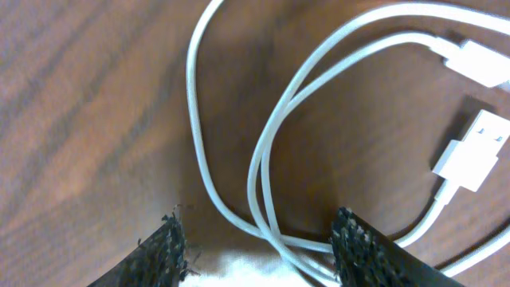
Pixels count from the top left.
hand lateral shift for the white plug near <468, 159> ... 3.0 inches to the right
gripper advance to level with the white plug near <468, 159> ... 0.3 inches
the white plug near <468, 159> vertical displacement from end effector boresight, wrist camera ... 1.1 inches up
